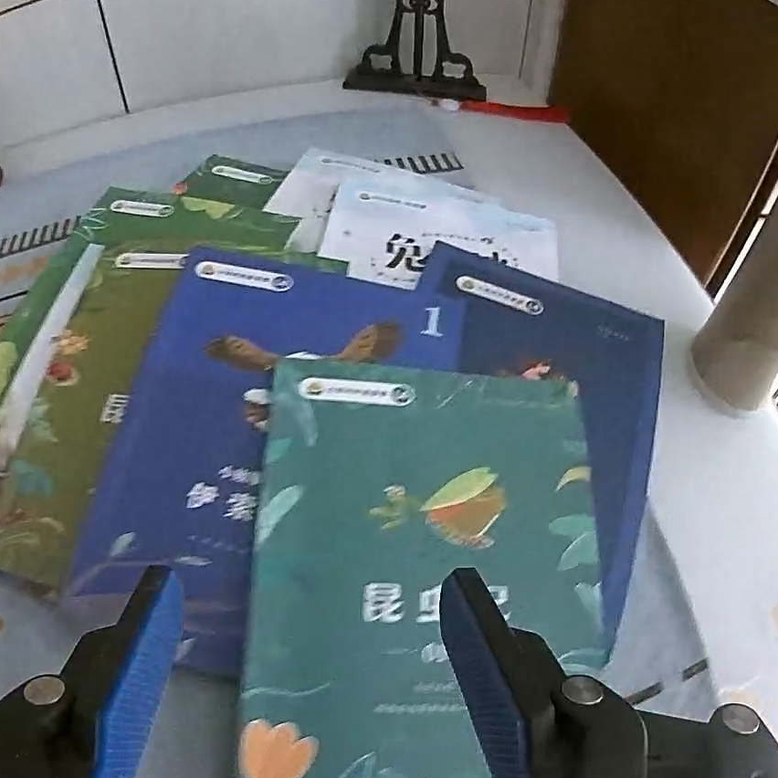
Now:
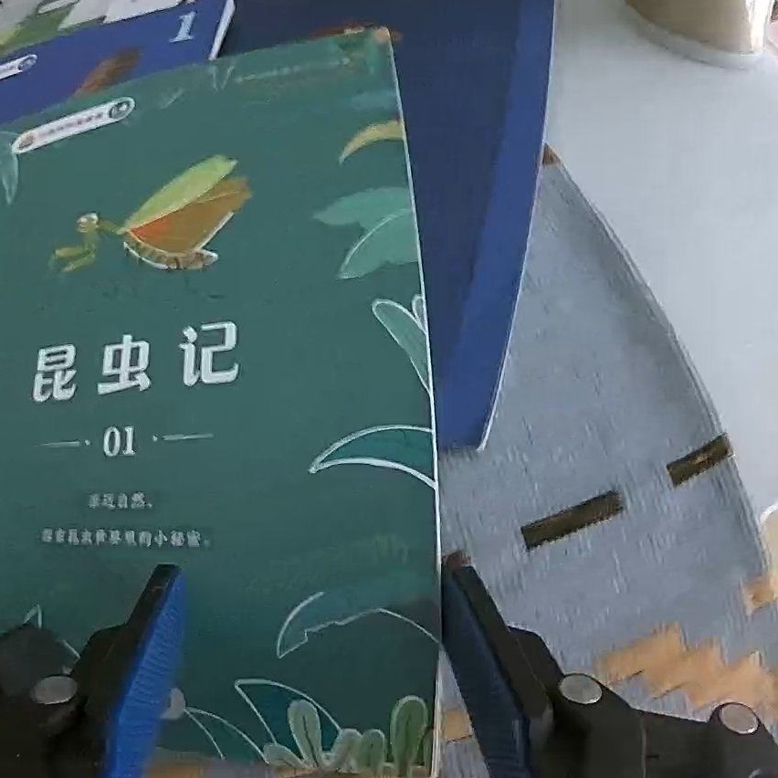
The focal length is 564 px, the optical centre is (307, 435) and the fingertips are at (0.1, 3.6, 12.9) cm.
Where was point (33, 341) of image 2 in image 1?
[359, 574]
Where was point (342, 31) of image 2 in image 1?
[538, 364]
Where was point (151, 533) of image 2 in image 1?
[459, 705]
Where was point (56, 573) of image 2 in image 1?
[385, 732]
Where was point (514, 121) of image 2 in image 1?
[636, 467]
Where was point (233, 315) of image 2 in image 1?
[504, 582]
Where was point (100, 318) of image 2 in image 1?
[416, 570]
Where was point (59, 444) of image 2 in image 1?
[389, 651]
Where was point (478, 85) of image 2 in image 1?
[619, 437]
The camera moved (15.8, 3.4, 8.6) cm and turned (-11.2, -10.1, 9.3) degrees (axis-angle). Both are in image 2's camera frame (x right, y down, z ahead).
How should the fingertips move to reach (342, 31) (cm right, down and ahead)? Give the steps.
In image 1: (538, 364)
Lens distortion: significant, but it mostly cancels in the depth
Without the rotation = (538, 364) rotated by (11.2, 10.1, -9.3) degrees = (655, 183)
Parallax in x = 655 − 342 = 313 px
Pixels from centre = 655 − 307 = 348 px
Depth = (focal length × move right − pixels from centre × move ahead) / parallax = (564 × 15.8 − 348 × 8.6) / 313 = (8911.2 − 2992.8) / 313 = 5918.4 / 313 = 18.9 cm
Right of the camera ≈ 1.5 cm
Down from the camera ≈ -16.7 cm
From the fingertips = (right, down, depth) − fingertips = (1.5, -16.7, 18.9) − (0.1, 3.6, 12.9) = (1.4, -20.3, 6.0) cm
Between the fingers? no
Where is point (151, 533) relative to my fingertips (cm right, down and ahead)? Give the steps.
In image 1: (459, 705)
Lens distortion: too large to triangulate
Depth by eye ≈ 13.5 cm
Right of the camera ≈ -3.9 cm
Down from the camera ≈ 2.5 cm
From the fingertips = (right, down, depth) − fingertips = (-3.9, 2.5, 13.5) − (0.1, 3.6, 12.9) = (-4.0, -1.1, 0.6) cm
Between the fingers? maybe
